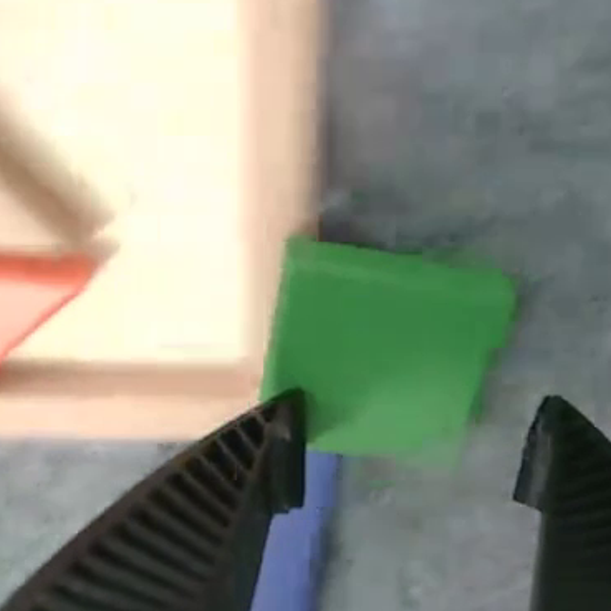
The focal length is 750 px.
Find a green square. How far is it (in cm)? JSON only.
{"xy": [388, 336], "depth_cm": 12.3}
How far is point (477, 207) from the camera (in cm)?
12.1
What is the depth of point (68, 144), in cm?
11.8
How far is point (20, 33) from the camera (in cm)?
11.0
